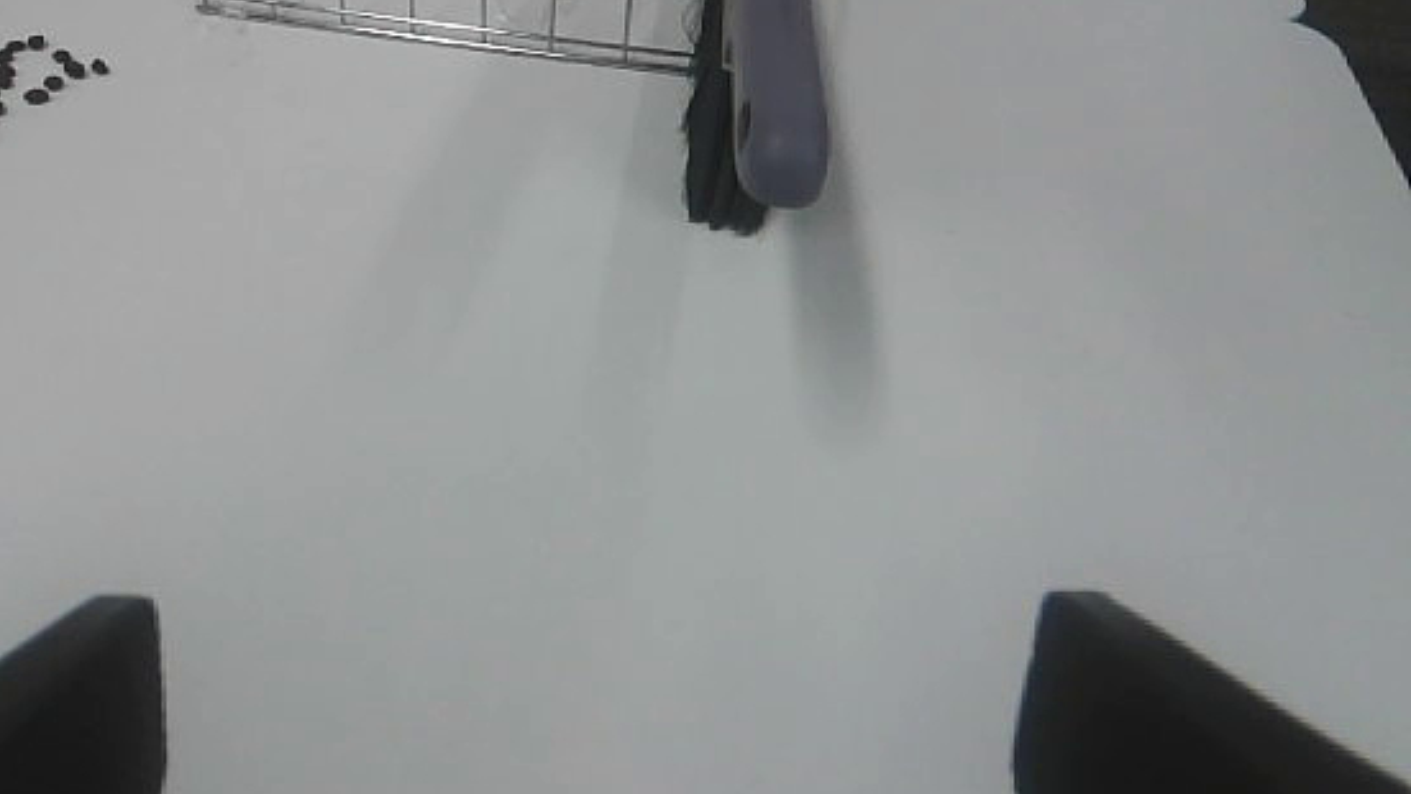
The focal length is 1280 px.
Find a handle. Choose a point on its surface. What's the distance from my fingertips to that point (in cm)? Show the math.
Where the fingertips would meet: at (594, 683), depth ≈ 12.0 cm
Handle: at (782, 131), depth ≈ 38.3 cm
Forward = object depth - fingertip depth = 38.3 - 12.0 = 26.3 cm
Right of the fingertips ≈ 5.7 cm
Down from the fingertips ≈ -9.7 cm
Total distance = sqrt(forward^2 + right^2 + down^2) = sqrt(26.3^2 + 5.7^2 + (-9.7)^2) = 28.6 cm
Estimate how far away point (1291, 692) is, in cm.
40.9
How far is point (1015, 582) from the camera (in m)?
0.434
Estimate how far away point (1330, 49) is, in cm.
68.1
